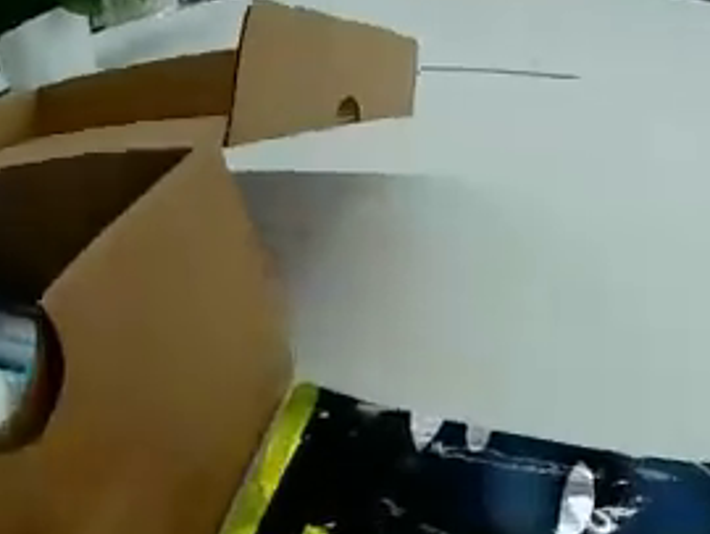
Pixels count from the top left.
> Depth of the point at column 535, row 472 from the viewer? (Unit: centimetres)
It's about 13.5 cm away.
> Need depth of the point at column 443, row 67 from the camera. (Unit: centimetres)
That's 43.6 cm.
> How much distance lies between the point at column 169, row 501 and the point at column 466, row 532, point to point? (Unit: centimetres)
Around 7.4 cm, point to point.
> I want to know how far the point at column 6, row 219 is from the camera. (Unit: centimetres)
Estimated at 18.6 cm.
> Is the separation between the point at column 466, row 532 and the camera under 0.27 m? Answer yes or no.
Yes.
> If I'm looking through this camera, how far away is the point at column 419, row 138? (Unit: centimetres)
Around 32.4 cm.
